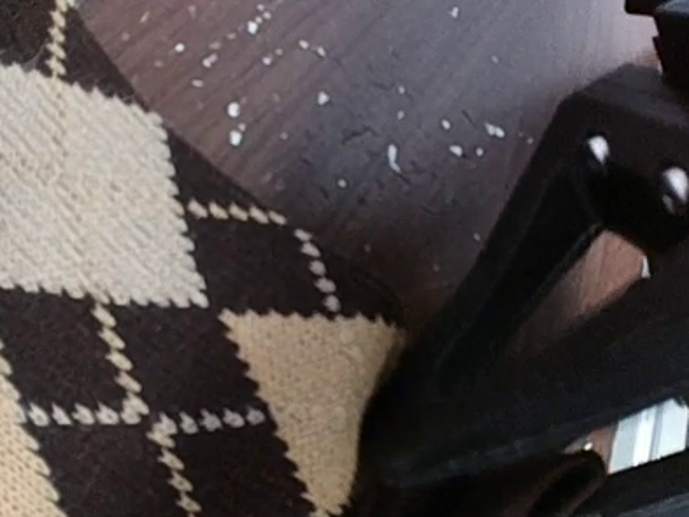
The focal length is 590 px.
Query: What distance is the argyle sock at (x=48, y=326) from the camera at? Give it in cm. A rough figure will do.
Result: 7
Query: Could you figure out which of the spot at pixel (x=216, y=83) and the spot at pixel (x=32, y=130) is farther away?
Result: spot at pixel (x=216, y=83)
Query: how far away is the spot at pixel (x=155, y=118) from the camera in this shot
Give it in cm. A rough figure will do.
Result: 9
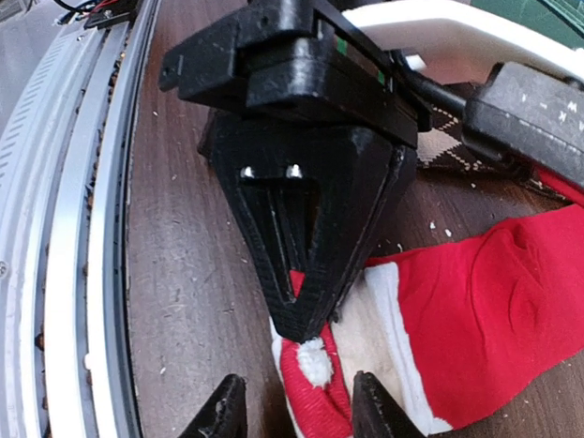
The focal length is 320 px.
Query: What distance is the rail at (x=48, y=278) from the camera at? Give it in cm. A rough figure will do.
Result: 14
Query: Could you figure out which of the white bowl at (x=440, y=33) and the spot at pixel (x=480, y=226) is farther away?
Result: spot at pixel (x=480, y=226)
Query: how far away is the spot at pixel (x=399, y=279) from the camera in this shot
Give it in cm. A rough figure will do.
Result: 13
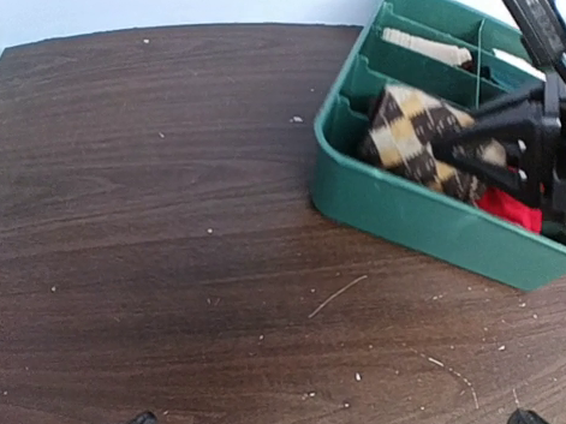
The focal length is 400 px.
Query: What distance is the spot at pixel (x=22, y=328) from the camera at? Give it in cm. A rough figure will do.
Result: 25
Query: Could you figure out which of the spot at pixel (x=112, y=63) and the spot at pixel (x=106, y=340) is farther away?
Result: spot at pixel (x=112, y=63)
Query: how far away is the spot at pixel (x=464, y=196) from the camera in this shot
Give it in cm. A rough figure will do.
Result: 26
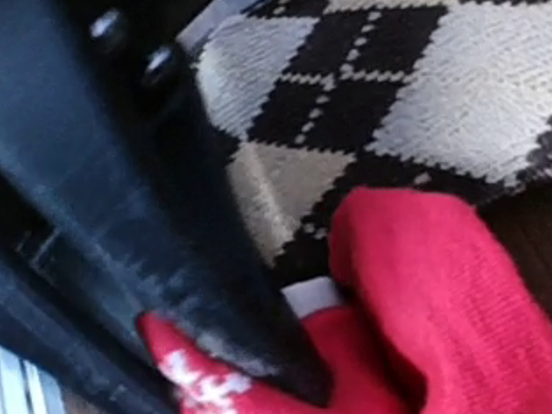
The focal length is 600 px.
Query: What distance is the spot at pixel (x=186, y=170) from the camera at? Give it in cm. A rough figure will do.
Result: 9
Query: Could you figure out which of the spot at pixel (x=149, y=346) and the spot at pixel (x=353, y=27) is farther away?
Result: spot at pixel (x=353, y=27)
Query: how far away is the spot at pixel (x=302, y=87) from the camera in this shot
Give it in cm. A rough figure will do.
Result: 13
